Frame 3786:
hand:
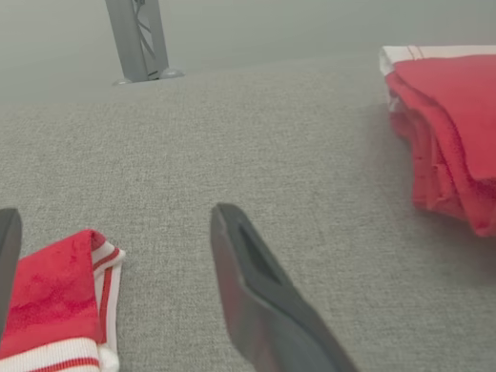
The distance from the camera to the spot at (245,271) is 9.4 cm.
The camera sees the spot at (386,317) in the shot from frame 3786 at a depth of 20.2 cm.
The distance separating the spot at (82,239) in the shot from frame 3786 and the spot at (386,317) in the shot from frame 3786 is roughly 12.4 cm.
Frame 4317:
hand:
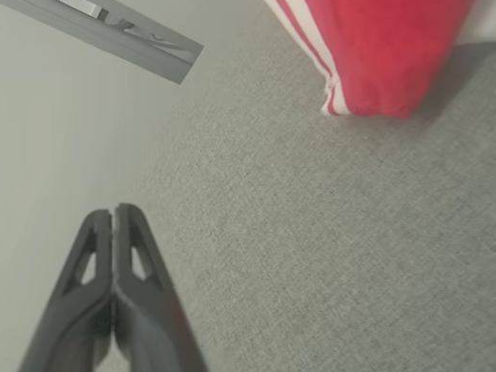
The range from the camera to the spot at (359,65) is 20.8 cm.
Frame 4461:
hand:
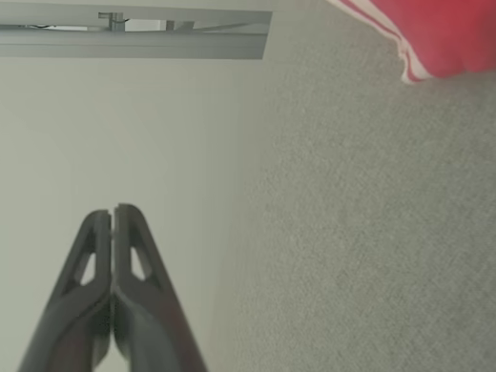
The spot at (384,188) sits 25.1 cm from the camera.
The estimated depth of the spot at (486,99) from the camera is 19.7 cm.
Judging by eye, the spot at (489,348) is 19.7 cm from the camera.
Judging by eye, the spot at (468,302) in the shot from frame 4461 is 20.6 cm from the camera.
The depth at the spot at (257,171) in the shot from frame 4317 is 27.1 cm.
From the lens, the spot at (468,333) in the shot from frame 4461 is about 20.6 cm away.
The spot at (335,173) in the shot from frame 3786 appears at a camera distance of 26.9 cm.
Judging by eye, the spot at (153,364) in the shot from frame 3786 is 18.1 cm from the camera.
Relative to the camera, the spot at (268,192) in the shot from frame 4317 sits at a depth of 25.7 cm.
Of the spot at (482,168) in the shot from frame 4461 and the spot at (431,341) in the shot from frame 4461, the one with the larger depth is the spot at (431,341) in the shot from frame 4461.
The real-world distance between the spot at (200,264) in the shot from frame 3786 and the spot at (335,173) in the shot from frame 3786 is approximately 9.3 cm.
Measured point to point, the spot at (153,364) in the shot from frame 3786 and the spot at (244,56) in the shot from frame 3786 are 58.5 cm apart.
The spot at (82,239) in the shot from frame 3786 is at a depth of 19.5 cm.
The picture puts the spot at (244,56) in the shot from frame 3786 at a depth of 70.5 cm.
